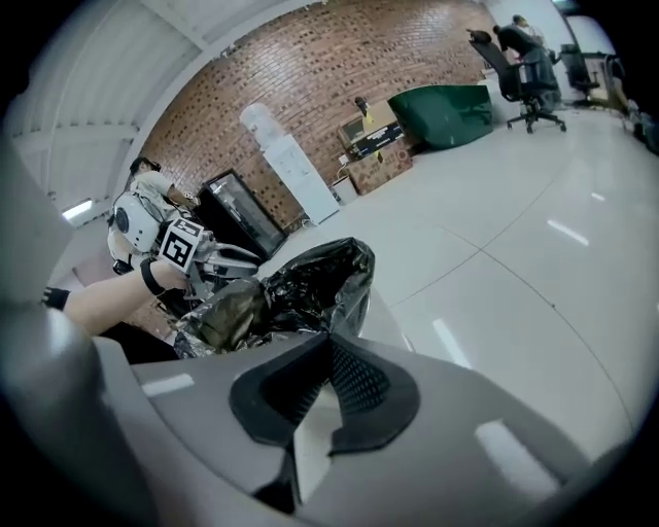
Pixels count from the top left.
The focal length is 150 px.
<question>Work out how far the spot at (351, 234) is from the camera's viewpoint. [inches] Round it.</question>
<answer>The depth is 39 in.</answer>
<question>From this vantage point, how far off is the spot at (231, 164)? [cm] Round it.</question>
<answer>Roughly 149 cm from the viewpoint.</answer>
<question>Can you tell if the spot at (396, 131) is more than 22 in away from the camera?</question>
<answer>Yes.</answer>
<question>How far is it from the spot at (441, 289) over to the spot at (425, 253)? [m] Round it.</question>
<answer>0.17 m</answer>
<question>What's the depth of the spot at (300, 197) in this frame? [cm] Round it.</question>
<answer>I'd estimate 140 cm.</answer>
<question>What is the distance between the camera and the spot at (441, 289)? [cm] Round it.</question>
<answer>The spot at (441, 289) sits about 40 cm away.</answer>
